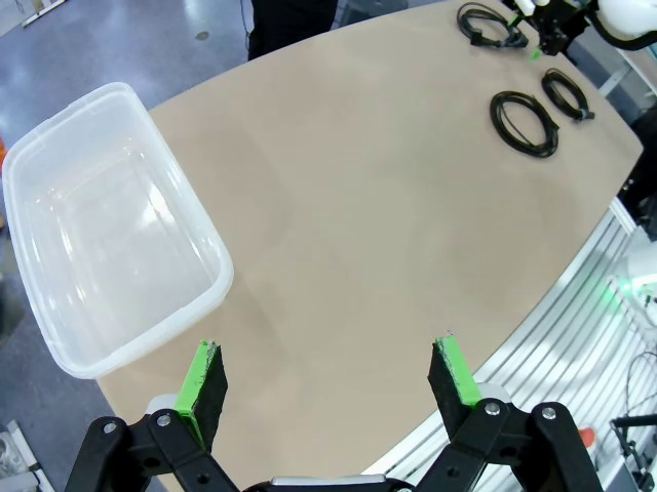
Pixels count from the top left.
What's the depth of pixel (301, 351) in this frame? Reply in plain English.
That's 43.0 cm.
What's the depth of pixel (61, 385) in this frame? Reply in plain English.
That's 105.6 cm.
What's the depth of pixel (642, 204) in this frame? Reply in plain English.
That's 171.9 cm.
